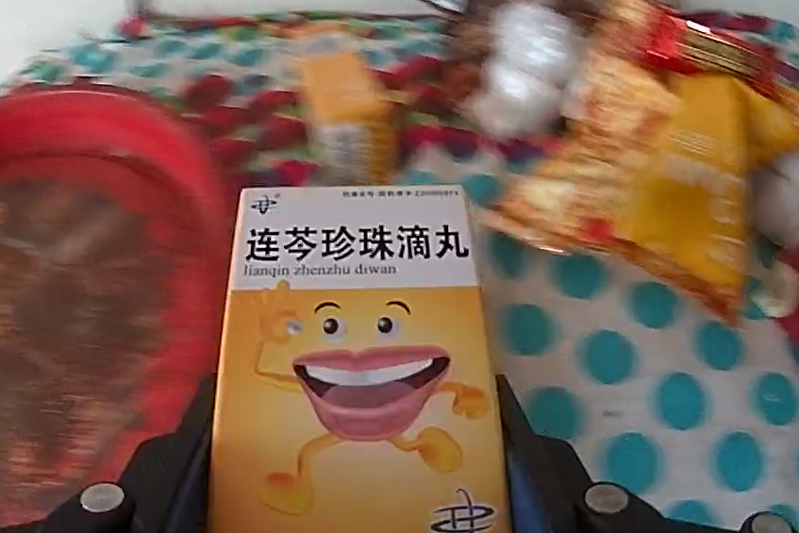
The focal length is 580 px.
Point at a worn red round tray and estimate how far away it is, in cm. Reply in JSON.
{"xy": [4, 309], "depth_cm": 24.9}
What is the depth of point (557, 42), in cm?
25.6
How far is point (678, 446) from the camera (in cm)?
17.5
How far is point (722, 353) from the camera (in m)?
0.197
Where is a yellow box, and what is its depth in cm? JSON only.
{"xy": [355, 437], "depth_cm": 9.4}
